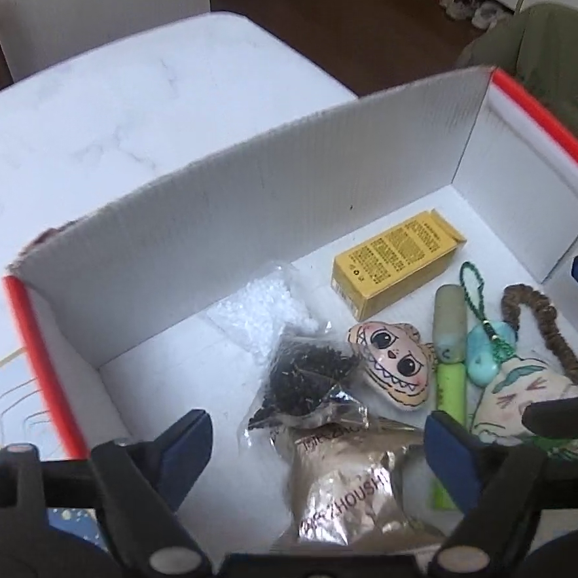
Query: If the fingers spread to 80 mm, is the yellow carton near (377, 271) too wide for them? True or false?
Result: false
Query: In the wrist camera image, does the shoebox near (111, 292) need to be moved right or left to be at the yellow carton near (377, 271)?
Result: right
